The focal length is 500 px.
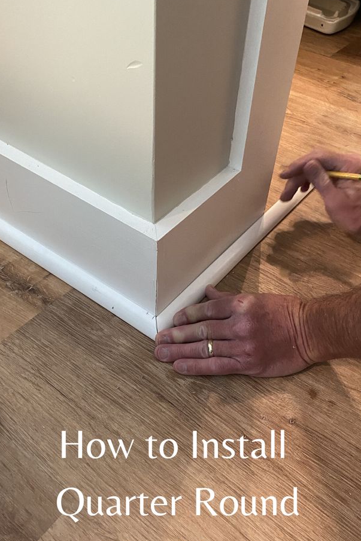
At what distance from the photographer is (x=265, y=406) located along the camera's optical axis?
2.17ft

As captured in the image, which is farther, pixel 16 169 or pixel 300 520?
pixel 16 169

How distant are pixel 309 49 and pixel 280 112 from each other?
0.81m

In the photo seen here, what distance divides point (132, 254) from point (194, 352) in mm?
159

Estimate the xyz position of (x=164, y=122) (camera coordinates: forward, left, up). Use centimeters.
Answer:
(55, 2, 16)

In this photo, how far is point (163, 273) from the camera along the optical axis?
68 cm

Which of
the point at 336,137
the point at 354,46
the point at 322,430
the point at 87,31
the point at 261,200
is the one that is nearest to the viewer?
the point at 87,31

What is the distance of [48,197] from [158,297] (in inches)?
8.6

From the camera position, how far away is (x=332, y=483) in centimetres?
59

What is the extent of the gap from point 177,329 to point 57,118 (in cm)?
32

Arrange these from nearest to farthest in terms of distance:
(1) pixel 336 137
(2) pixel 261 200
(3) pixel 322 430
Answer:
1. (3) pixel 322 430
2. (2) pixel 261 200
3. (1) pixel 336 137

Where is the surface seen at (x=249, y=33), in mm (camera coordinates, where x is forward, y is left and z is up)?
(614, -84, 285)

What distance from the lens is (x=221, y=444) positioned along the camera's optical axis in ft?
2.04

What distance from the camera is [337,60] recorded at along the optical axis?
140cm

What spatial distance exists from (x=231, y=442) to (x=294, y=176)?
0.45 m

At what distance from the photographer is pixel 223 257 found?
0.82m

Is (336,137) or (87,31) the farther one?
(336,137)

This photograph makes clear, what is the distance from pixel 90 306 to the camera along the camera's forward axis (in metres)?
0.77

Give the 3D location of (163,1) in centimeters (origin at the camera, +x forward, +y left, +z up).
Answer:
(46, 2, 24)

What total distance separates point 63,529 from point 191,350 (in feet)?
0.88

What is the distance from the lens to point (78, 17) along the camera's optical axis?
1.72 ft

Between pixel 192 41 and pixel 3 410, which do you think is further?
pixel 3 410

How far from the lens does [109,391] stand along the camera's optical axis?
67 centimetres
